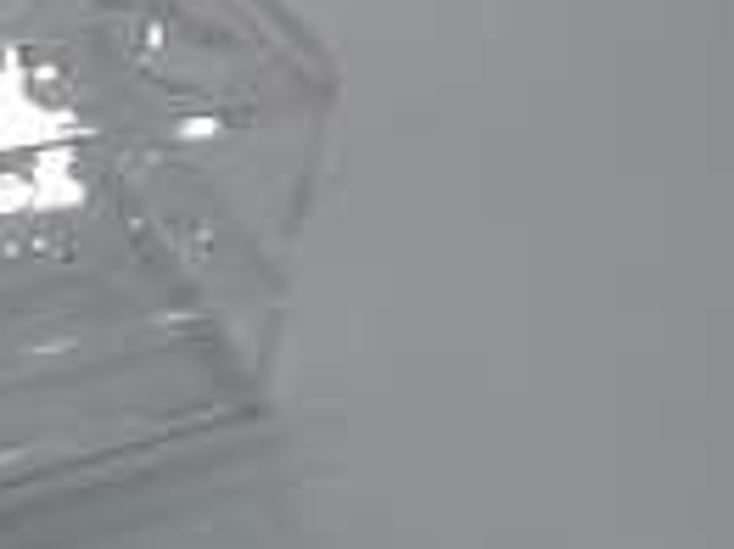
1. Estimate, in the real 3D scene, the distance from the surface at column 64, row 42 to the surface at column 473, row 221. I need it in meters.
Straight line: 0.126 m.
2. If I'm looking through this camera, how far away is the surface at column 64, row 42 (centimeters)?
Around 18.0 cm.
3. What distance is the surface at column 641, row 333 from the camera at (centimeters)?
About 26.6 cm from the camera.
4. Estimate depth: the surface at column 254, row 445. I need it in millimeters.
I'd say 222 mm.
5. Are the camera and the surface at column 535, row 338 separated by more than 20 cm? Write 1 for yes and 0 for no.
1
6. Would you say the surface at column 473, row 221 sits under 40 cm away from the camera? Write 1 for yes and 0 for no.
1
